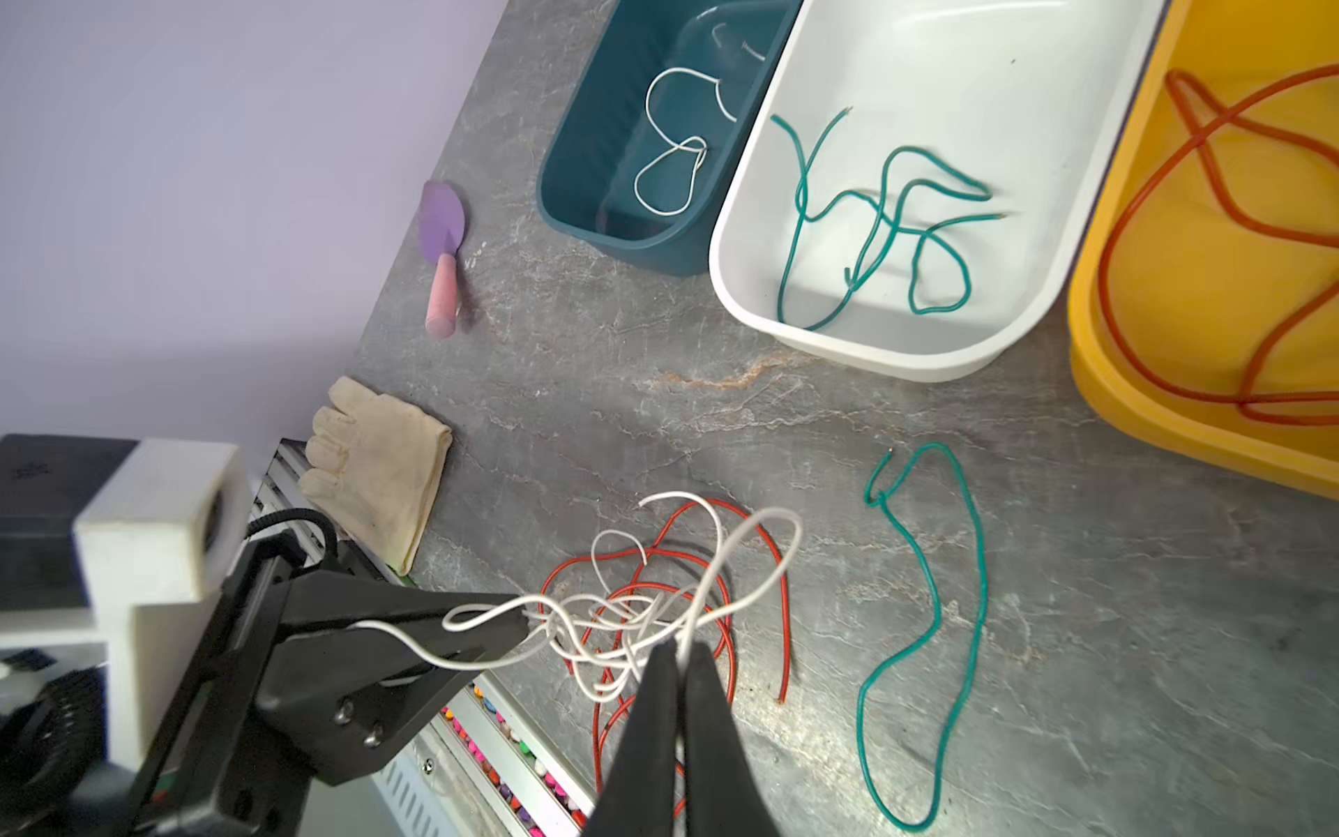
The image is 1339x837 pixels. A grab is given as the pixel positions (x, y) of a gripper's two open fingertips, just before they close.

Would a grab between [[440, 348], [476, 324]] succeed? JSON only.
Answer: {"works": true}

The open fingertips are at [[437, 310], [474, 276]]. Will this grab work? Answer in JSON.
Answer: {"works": true}

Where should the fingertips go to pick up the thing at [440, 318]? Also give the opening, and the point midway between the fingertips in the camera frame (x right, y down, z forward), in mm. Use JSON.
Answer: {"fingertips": [[437, 349], [479, 317]], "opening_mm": 62, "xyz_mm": [-215, -63, 461]}

